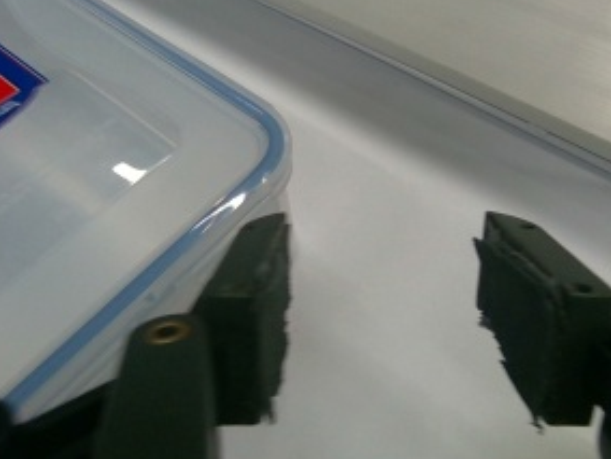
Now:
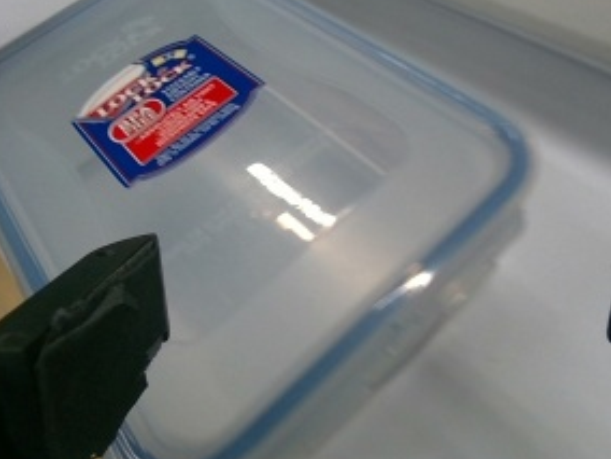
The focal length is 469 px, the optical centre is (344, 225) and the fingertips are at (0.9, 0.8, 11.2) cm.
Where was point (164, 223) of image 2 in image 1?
out of view
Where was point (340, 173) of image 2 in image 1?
[114, 165]
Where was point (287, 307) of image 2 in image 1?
[49, 291]
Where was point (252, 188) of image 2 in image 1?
[26, 182]
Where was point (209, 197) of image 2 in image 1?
out of view
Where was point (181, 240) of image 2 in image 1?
out of view
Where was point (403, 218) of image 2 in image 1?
[169, 202]
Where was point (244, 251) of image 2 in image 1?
[10, 241]
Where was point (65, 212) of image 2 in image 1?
out of view
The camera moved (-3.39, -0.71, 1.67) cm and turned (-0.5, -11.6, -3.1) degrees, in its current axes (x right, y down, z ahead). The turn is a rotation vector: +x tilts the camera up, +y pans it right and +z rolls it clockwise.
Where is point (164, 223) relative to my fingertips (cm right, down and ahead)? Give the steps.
Same point in image 1: out of view, so can't triangulate
Estimated depth ≈ 12.2 cm
Right of the camera = (x - centre x) × depth / focal length = (164 - 344) × 12.2 / 469 = -4.7 cm
Down from the camera = (y - centre y) × depth / focal length = (223 - 225) × 12.2 / 469 = -0.1 cm
From the fingertips = (right, down, depth) - fingertips = (-4.7, -0.1, 12.2) - (0.9, 0.8, 11.2) = (-5.6, -0.9, 1.0) cm
Between the fingers? no
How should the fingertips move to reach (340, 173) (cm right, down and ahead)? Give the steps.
Same point in image 1: (114, 165)
Lens distortion: small
With the camera's turn undone = (114, 165) rotated by (0.5, 11.6, 3.1) degrees = (226, 156)
Disparity in x = 226 - 340 = -114 px
Pixels from centre = 226 - 344 = -118 px
Depth = (focal length × move right - pixels from centre × move ahead) / disparity = (469 × (-3.39) - (-118) × 1.67) / (-114) = (-1589.91 - (-197.06)) / (-114) = -1392.85 / (-114) = 12.2 cm
Right of the camera = (x - centre x) × depth / focal length = (340 - 344) × 12.2 / 469 = -0.1 cm
Down from the camera = (y - centre y) × depth / focal length = (173 - 225) × 12.2 / 469 = -1.4 cm
From the fingertips = (right, down, depth) - fingertips = (-0.1, -1.4, 12.2) - (0.9, 0.8, 11.2) = (-1.0, -2.2, 1.0) cm
Between the fingers? no
